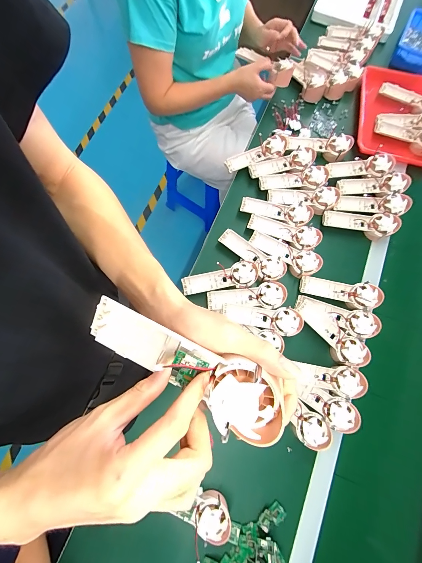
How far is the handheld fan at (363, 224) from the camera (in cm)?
65.6
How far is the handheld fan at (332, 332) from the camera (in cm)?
57.7
